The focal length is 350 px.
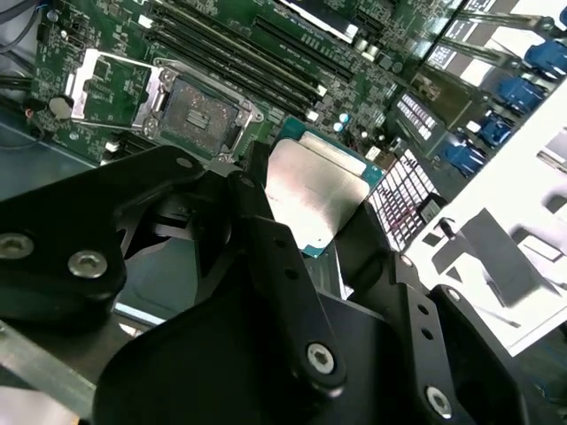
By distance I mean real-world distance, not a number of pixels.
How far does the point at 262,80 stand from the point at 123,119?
135 millimetres

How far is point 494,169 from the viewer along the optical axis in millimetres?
170

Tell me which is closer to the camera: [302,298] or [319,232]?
[302,298]

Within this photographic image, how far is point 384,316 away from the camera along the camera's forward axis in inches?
3.83

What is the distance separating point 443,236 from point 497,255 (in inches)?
5.30

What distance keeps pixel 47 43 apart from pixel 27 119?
0.077m

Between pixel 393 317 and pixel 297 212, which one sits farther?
pixel 297 212

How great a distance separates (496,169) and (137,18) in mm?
279

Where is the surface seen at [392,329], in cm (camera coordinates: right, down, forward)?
(2.8, 3.1, 9.0)

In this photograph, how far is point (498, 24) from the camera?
0.214m

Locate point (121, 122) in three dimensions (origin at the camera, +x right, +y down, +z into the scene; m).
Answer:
(-0.149, -0.081, 0.324)

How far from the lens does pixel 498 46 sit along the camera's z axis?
0.282m

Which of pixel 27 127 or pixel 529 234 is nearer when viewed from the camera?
pixel 27 127

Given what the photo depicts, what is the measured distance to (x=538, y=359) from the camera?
172.5 centimetres

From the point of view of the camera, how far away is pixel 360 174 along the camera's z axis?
145 mm

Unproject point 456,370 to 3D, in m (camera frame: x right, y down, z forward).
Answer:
(0.049, 0.045, 0.097)

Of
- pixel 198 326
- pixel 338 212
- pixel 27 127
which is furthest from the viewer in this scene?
pixel 27 127

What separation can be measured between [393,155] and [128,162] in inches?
9.66

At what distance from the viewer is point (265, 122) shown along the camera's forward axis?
31.7 cm

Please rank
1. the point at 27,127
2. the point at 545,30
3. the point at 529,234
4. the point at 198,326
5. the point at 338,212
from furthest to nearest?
the point at 529,234 → the point at 27,127 → the point at 545,30 → the point at 338,212 → the point at 198,326

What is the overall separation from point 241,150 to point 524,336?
459 mm

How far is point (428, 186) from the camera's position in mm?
232

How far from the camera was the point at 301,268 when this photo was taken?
0.084 m
